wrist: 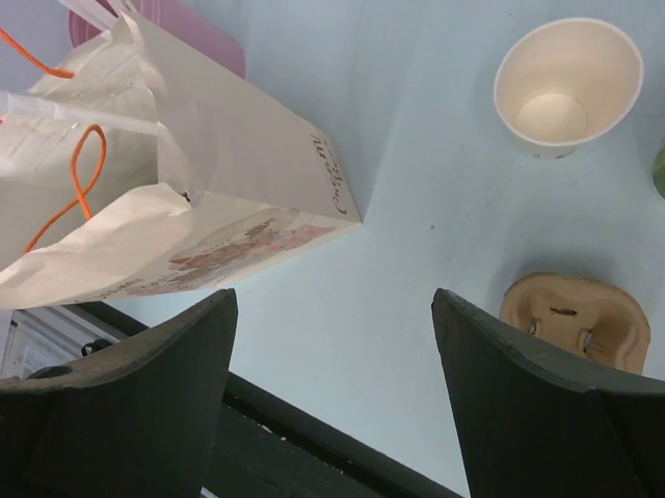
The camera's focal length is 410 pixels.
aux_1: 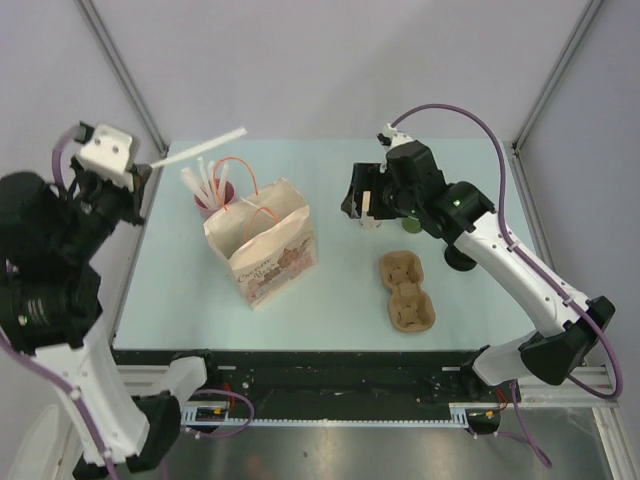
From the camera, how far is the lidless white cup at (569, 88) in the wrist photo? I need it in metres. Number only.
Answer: 0.349
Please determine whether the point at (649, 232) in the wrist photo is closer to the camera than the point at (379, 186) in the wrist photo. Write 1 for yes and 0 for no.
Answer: 1
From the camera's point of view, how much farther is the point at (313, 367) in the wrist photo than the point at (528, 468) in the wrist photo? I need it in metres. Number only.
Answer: 0.394
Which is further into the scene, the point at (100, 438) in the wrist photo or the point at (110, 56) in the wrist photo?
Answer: point at (110, 56) in the wrist photo
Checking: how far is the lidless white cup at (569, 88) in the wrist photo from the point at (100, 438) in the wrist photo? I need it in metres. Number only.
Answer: 0.410
